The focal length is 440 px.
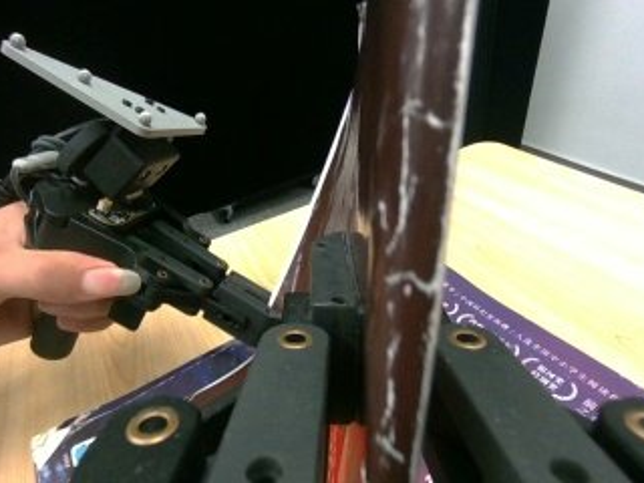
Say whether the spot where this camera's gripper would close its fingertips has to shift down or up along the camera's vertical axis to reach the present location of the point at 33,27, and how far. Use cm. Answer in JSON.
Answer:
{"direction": "up", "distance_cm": 48.4}

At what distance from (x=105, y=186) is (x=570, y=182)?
435 millimetres

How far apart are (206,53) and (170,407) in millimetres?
1282

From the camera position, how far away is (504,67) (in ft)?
4.505

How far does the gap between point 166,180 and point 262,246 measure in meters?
1.019

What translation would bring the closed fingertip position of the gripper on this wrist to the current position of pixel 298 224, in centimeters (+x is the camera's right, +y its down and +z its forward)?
(-3.1, -2.4, 32.6)

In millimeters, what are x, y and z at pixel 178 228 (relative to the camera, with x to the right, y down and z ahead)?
(-85, -8, 258)

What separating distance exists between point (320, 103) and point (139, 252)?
4.404ft

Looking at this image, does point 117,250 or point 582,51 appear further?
point 582,51

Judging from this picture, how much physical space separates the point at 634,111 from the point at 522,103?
0.327 metres

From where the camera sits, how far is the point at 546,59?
150.9 cm

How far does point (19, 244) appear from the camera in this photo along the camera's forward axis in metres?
0.206

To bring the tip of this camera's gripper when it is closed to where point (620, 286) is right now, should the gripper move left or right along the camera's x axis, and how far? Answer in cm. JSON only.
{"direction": "right", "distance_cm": 21.0}

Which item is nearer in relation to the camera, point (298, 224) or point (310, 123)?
point (298, 224)

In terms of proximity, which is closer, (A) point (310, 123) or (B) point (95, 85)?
(B) point (95, 85)

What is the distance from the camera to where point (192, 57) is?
1.174 metres

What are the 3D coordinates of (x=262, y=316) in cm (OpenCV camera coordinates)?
(-3.1, 3.9, 22.4)

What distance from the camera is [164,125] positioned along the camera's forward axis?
20.2 cm

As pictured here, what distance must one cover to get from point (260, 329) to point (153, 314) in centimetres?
16.0

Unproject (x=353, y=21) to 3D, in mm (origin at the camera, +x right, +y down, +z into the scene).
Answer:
(97, -687, 1359)

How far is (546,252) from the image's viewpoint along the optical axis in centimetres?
35.9

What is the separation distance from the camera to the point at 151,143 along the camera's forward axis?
21.4 cm

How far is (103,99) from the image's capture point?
0.189m

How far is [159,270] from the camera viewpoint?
210 millimetres

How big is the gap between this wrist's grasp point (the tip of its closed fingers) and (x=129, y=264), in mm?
135

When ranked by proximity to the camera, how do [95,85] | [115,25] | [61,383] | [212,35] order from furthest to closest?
1. [212,35]
2. [115,25]
3. [61,383]
4. [95,85]

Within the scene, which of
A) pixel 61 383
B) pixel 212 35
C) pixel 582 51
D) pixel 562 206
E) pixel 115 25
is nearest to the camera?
pixel 61 383
